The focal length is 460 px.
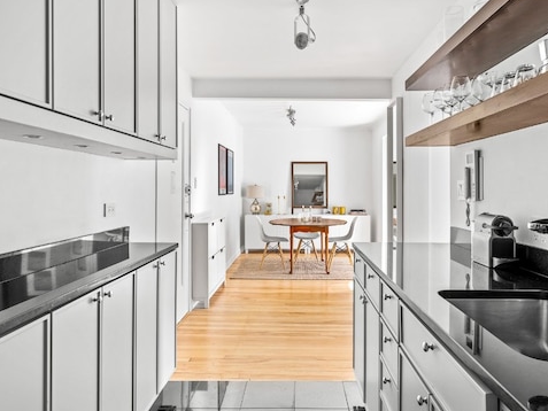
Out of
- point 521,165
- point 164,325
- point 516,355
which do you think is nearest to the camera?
point 516,355

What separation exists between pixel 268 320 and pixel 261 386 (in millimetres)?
1407

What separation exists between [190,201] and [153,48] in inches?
97.3

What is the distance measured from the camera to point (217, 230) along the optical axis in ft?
17.8

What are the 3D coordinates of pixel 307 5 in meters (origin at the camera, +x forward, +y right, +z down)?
(2.96, 0.22, -1.29)

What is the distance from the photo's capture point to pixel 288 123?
27.5ft

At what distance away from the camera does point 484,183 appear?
240cm

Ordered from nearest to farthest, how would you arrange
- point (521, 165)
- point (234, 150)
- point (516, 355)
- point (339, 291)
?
point (516, 355) < point (521, 165) < point (339, 291) < point (234, 150)

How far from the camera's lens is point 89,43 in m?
1.79

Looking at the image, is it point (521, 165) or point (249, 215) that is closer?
point (521, 165)

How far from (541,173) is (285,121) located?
255 inches

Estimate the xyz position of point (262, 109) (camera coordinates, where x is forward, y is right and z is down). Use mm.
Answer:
(6935, -167, -1437)

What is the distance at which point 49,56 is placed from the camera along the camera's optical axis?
1.52 metres

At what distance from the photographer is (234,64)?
14.2ft

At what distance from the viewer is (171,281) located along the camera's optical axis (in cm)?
283

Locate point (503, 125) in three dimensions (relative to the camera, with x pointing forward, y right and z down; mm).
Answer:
(1866, 951, -330)

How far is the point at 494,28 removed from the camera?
169 centimetres

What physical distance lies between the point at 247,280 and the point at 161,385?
362 cm

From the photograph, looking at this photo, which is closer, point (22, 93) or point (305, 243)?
point (22, 93)

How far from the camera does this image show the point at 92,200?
252 centimetres

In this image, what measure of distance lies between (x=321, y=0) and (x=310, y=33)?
40 centimetres

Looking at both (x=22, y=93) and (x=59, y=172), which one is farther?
(x=59, y=172)

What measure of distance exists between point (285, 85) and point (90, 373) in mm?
3725
